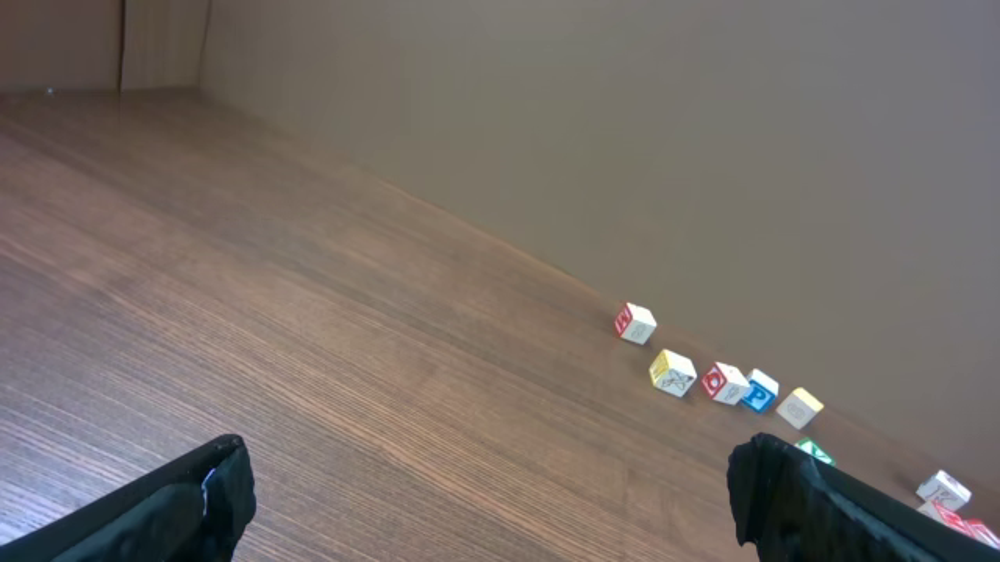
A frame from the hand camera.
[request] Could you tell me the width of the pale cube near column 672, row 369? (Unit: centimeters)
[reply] 4.0 centimeters
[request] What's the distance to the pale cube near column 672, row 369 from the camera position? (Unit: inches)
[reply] 19.0 inches
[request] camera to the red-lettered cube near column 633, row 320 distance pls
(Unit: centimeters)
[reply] 53.8 centimeters
